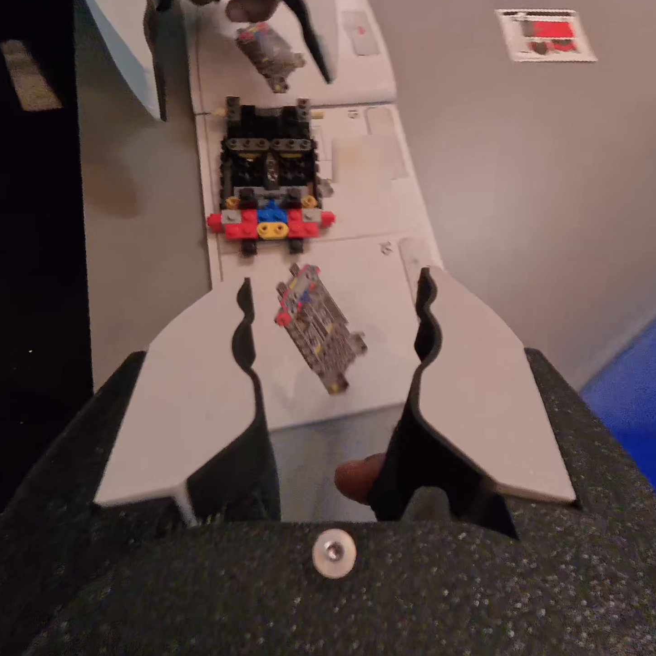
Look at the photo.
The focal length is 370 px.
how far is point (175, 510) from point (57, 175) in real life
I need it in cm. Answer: 23.0 cm
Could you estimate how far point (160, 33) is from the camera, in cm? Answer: 23.1 cm
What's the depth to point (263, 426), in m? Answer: 0.076 m
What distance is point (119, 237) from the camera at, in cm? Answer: 19.9 cm
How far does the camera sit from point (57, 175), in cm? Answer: 21.1 cm
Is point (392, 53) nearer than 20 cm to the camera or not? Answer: no
